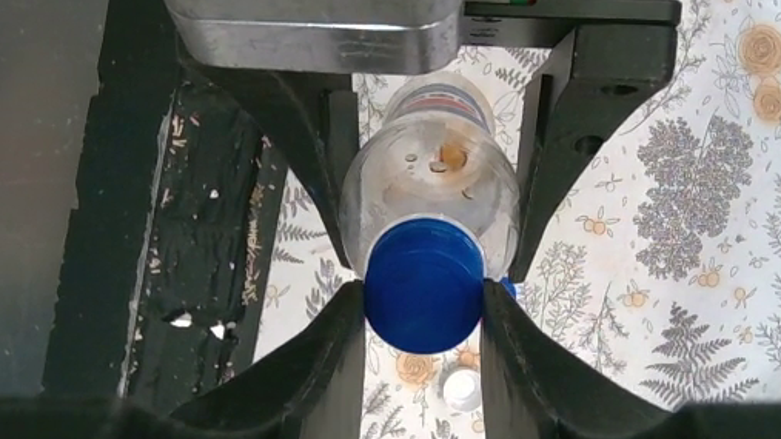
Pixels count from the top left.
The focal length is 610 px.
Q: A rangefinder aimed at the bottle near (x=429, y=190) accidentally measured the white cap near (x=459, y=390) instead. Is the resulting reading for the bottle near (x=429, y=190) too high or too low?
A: too high
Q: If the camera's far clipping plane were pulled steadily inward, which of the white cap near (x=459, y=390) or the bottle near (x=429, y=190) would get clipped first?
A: the white cap
